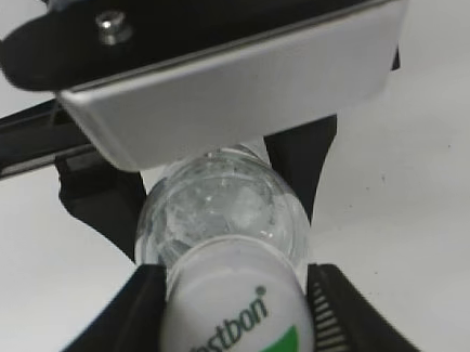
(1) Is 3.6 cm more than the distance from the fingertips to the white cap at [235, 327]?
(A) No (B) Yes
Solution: (B)
